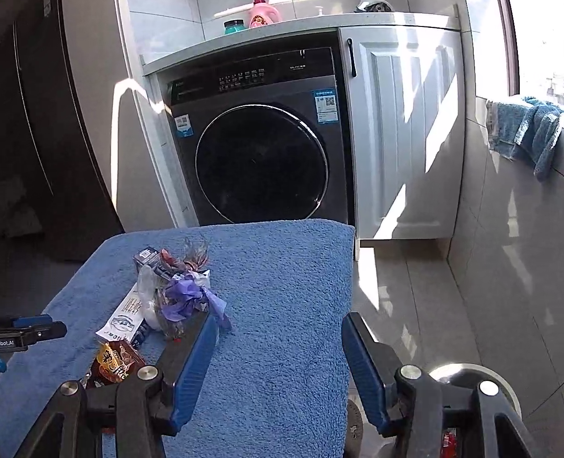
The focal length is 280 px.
Is pixel [311, 222] further away from the camera than pixel [339, 329]?
yes
How far away does the metal trash bowl @ [460, 378] sit from the point where this was shot?
41.0 cm
How far is pixel [158, 423] from me, looking through this camera?
5.8 cm
Depth to pixel [337, 358], please.
28.7 cm
Distance between the metal trash bowl @ [460, 378] and pixel [158, 423] please
57.3 cm
From where the camera sits, does pixel [279, 456] lie nearer than pixel [211, 140]?
yes
Please tell me the depth of pixel [88, 176] as seen from the camera.
110.9 cm
